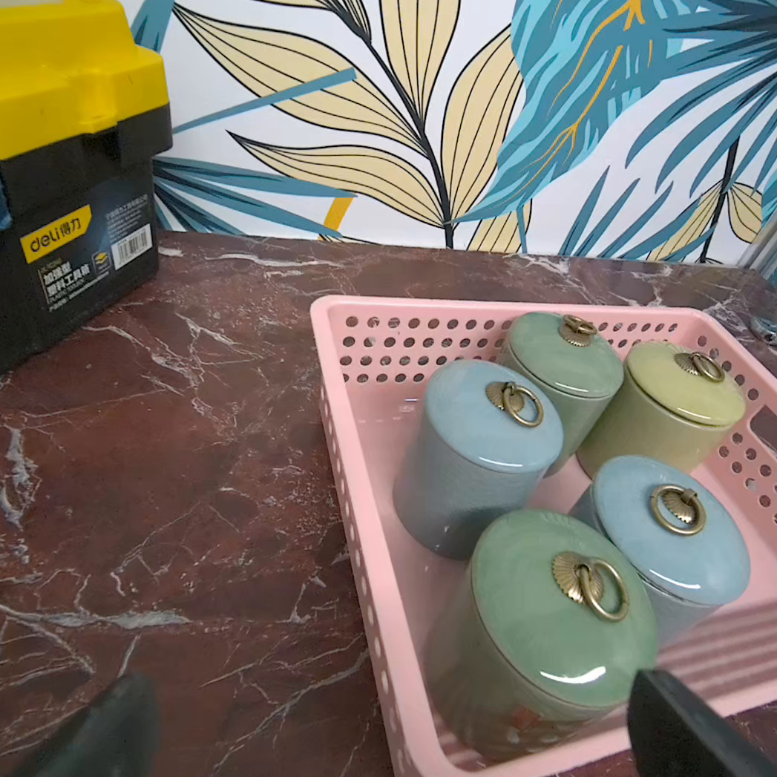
Input: Suppose the yellow-green canister at (677, 407) leans over sideways onto the green canister at (538, 651). Which side of the yellow-green canister at (677, 407) should be propped, right or left, camera's view? Format: JSON
Output: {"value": "left"}
Input: Because of the yellow-green canister at (677, 407), which side of the frame is the risky lane, left or right? Format: JSON
Output: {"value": "right"}
Input: Suppose a haze effect is added that grows stronger toward the top of the picture; which of the green canister at (538, 651) or the yellow-green canister at (677, 407) looks hazier? Format: JSON
Output: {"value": "the yellow-green canister"}
